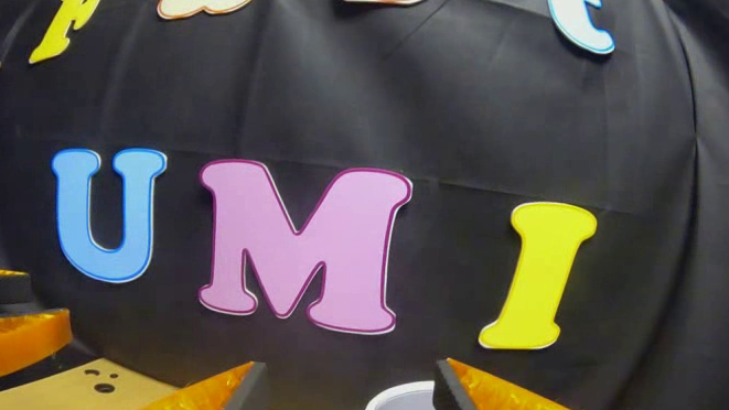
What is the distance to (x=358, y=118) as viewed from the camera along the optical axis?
0.56 metres

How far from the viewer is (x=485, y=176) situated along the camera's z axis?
21.62 inches

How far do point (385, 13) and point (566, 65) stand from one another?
0.35 meters

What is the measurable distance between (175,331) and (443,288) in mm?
559

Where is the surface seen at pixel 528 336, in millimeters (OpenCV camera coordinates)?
(293, 262, 538)

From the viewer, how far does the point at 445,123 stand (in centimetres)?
55.0

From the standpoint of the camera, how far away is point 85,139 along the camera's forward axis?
1.983ft

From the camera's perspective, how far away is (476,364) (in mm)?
561

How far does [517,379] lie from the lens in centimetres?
55.6

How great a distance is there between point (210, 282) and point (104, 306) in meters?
0.36

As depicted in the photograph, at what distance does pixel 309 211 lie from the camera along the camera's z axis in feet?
1.89

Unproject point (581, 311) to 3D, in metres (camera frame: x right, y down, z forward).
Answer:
(0.403, 0.219, 0.536)

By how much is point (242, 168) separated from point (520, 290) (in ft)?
1.74

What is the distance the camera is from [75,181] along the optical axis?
60.7 centimetres

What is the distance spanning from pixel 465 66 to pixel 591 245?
0.42 m

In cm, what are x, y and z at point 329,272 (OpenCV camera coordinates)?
(-5.9, 12.8, 57.8)

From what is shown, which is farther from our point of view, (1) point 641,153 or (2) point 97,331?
(2) point 97,331

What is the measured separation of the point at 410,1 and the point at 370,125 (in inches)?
11.14

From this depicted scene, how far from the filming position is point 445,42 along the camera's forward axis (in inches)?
21.33
